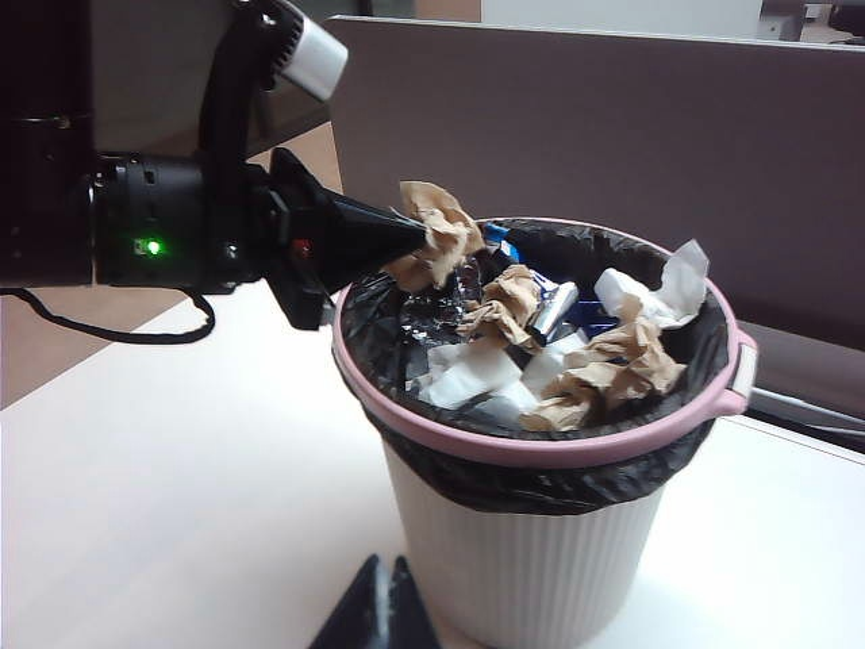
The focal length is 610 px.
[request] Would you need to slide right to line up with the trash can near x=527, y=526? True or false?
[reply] true
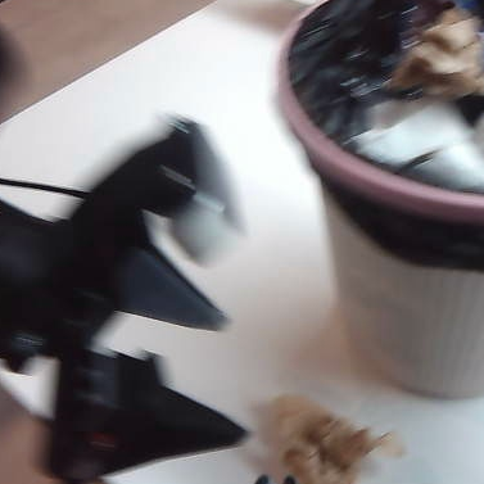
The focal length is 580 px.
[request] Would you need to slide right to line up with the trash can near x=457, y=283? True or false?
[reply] true
